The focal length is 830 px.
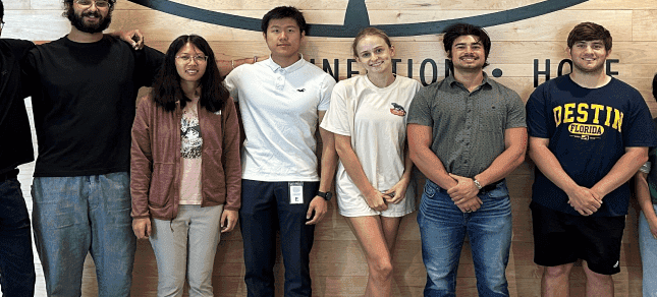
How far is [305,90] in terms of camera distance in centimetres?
405

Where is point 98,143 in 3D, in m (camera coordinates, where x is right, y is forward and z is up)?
(-1.05, 3.93, 0.02)

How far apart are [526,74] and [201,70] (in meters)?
1.63

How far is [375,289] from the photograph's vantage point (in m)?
4.06

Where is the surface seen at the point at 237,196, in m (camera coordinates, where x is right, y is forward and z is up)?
(-0.43, 4.07, -0.23)

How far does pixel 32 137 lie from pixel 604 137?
9.16ft

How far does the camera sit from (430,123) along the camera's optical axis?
3926 mm

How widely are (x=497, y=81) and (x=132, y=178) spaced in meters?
1.86

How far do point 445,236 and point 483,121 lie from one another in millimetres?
585

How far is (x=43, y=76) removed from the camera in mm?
3925

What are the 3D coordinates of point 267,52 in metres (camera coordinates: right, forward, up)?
(-0.31, 4.36, 0.50)

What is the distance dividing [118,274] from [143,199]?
1.27ft

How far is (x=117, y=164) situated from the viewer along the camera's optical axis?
3991 mm

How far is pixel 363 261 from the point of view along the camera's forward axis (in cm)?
437

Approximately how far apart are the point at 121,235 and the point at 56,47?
0.92m

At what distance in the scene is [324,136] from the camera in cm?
405

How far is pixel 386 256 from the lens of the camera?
403 centimetres

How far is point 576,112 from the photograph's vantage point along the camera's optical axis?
3.87 metres
